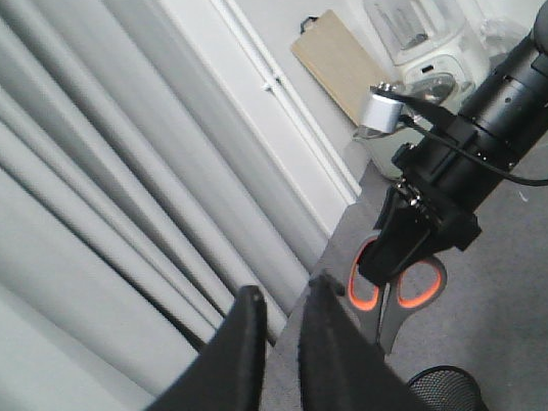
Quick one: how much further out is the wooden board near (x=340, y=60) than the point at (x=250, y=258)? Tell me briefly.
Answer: Just about 31.6 centimetres.
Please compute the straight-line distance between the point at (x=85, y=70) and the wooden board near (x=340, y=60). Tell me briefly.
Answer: Best guess: 72.0 centimetres.
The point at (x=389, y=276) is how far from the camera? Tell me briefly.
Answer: The depth is 38.6 centimetres.
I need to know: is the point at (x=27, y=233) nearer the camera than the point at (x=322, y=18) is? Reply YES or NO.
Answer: YES
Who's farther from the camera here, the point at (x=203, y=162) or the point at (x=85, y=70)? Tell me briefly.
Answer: I'd go with the point at (x=203, y=162).
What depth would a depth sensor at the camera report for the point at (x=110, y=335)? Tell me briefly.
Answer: 73.0 centimetres, roughly.
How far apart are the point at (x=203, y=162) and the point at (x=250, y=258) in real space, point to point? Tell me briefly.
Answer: 20.7 centimetres
